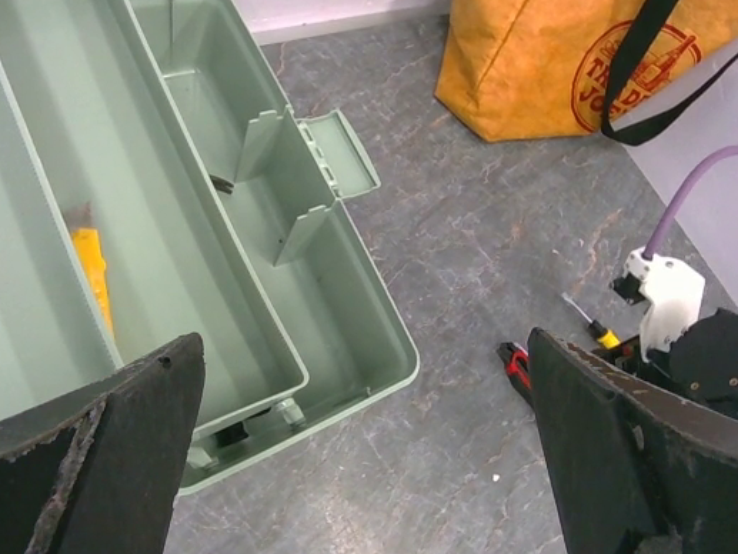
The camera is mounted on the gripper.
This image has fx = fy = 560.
> Find the distance between the point at (230,520) and the camera. (in centimetres) A rough figure will do.
46 centimeters
> how far away is the point at (574,401) from the camera in this shot
(in centimetres) A rough figure will do.
12 centimeters
> For this photo, is the point at (470,103) or the point at (97,53) closer to the camera?
the point at (97,53)
